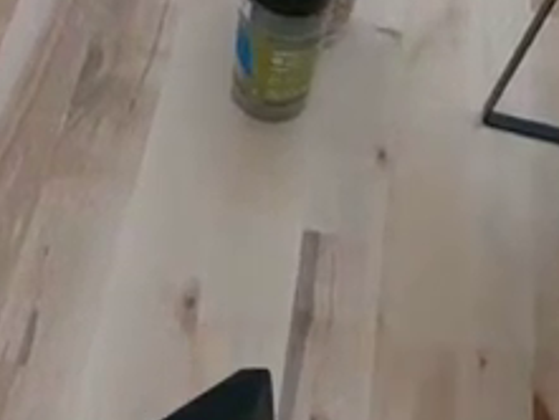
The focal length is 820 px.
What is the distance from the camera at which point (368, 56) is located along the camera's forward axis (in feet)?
1.671

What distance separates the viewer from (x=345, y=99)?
0.491m

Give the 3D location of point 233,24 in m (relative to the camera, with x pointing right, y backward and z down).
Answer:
(-0.025, -0.507, -0.110)

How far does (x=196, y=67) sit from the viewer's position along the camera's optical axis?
48.7cm

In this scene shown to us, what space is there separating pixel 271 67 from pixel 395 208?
0.334ft

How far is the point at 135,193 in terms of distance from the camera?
440 mm

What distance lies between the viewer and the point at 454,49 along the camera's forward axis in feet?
1.721

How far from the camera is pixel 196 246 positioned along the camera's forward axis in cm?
42.9

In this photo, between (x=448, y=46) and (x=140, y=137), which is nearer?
(x=140, y=137)

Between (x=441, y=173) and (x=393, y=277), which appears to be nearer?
(x=393, y=277)

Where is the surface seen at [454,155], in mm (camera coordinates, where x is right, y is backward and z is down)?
(105, -482, -32)

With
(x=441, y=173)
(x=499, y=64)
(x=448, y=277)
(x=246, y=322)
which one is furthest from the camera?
(x=499, y=64)

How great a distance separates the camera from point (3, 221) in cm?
42.2

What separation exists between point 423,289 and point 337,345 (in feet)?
0.193

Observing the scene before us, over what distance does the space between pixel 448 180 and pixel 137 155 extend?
174mm

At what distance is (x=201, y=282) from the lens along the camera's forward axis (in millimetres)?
419

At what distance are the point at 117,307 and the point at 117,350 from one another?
22mm

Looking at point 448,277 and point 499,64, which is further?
point 499,64

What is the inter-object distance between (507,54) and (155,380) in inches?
12.12

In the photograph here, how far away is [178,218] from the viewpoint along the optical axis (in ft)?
1.429

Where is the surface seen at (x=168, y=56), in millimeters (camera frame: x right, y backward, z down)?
(-61, -488, -86)

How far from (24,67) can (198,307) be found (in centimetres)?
16.7

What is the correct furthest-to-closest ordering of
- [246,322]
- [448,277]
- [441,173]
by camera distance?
[441,173], [448,277], [246,322]
